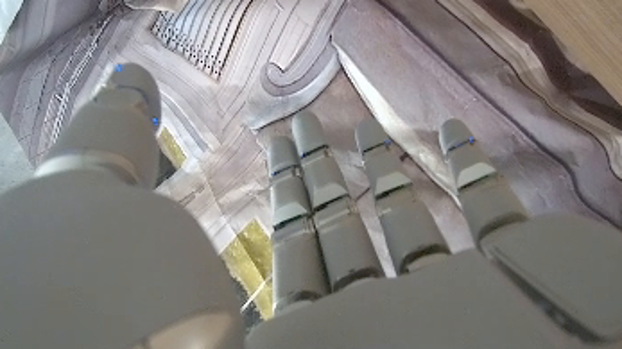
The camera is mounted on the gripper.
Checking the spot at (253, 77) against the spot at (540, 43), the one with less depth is the spot at (540, 43).
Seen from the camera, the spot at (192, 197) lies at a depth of 624 mm.
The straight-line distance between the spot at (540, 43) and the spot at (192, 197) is 521 mm.
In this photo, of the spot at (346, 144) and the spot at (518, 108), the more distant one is the spot at (346, 144).
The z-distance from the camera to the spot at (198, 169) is 655 mm.
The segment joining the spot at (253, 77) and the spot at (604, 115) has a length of 482 mm.
